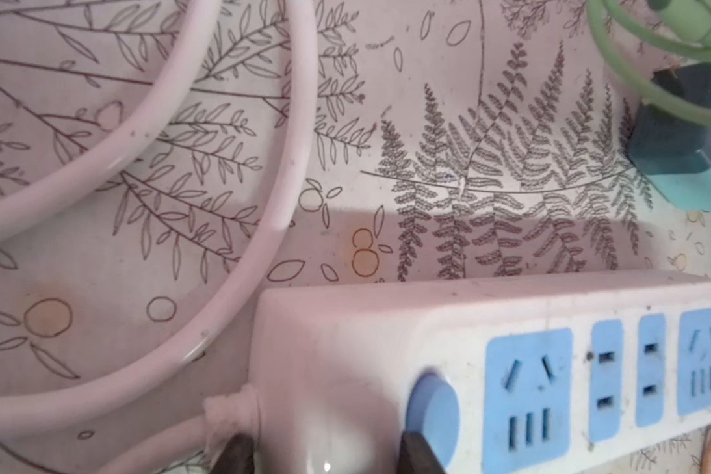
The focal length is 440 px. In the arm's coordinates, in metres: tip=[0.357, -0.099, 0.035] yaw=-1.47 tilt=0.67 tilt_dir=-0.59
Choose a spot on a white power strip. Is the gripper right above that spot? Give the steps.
White power strip: pixel (332, 339)
Where the gripper would land: (332, 448)
Offset right in the picture ≈ -0.006 m
Offset up in the picture ≈ 0.026 m
Picture right, in the arm's axes = (cos(yaw), sin(yaw)) = (cos(-1.47), sin(-1.47)) = (0.101, -0.995)
Picture up, in the arm's axes = (-sin(yaw), cos(yaw)) = (0.995, 0.101)
Move = offset right · picture right + offset up · picture up = -0.006 · (0.101, -0.995) + 0.026 · (0.995, 0.101) = (0.025, 0.009) m
Target = tip + move = (0.357, -0.099) + (0.025, 0.009) = (0.382, -0.090) m
Length of the move = √(0.025² + 0.009²) = 0.027 m
Lined up (within 0.02 m)? 0.027 ≥ 0.02, so no
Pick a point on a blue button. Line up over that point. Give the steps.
Blue button: pixel (431, 415)
Where the gripper would land: (332, 448)
Offset right in the picture ≈ 0.014 m
Offset up in the picture ≈ 0.010 m
Picture right, in the arm's axes = (cos(yaw), sin(yaw)) = (cos(-1.47), sin(-1.47)) = (0.101, -0.995)
Picture up, in the arm's axes = (-sin(yaw), cos(yaw)) = (0.995, 0.101)
Move = offset right · picture right + offset up · picture up = 0.014 · (0.101, -0.995) + 0.010 · (0.995, 0.101) = (0.011, -0.013) m
Target = tip + move = (0.357, -0.099) + (0.011, -0.013) = (0.368, -0.112) m
Length of the move = √(0.011² + (-0.013)²) = 0.017 m
Already lined up (within 0.02 m)? 0.017 < 0.02, so yes
